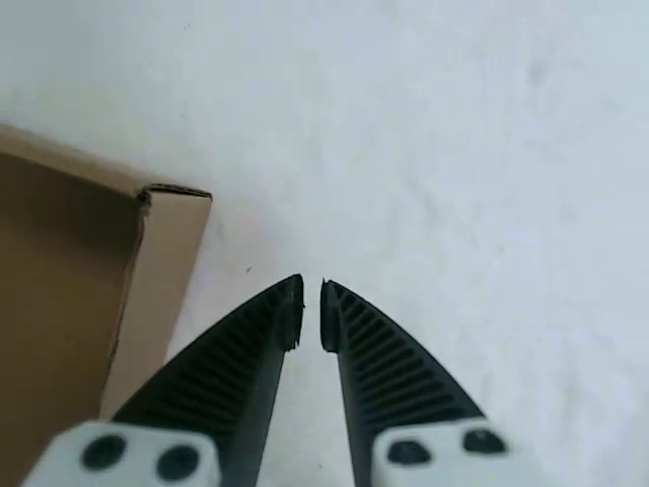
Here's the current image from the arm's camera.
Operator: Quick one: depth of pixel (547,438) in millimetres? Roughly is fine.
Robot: Approximately 162 mm.
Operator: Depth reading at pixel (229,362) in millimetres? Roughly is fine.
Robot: It's 100 mm away.
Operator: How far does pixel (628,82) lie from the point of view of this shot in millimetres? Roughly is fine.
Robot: Around 154 mm.
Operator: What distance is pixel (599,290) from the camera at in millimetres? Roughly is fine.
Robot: Its depth is about 158 mm.
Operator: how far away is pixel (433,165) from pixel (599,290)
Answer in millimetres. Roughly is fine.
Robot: ~71 mm
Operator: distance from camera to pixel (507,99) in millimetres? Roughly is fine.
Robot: Close to 157 mm.
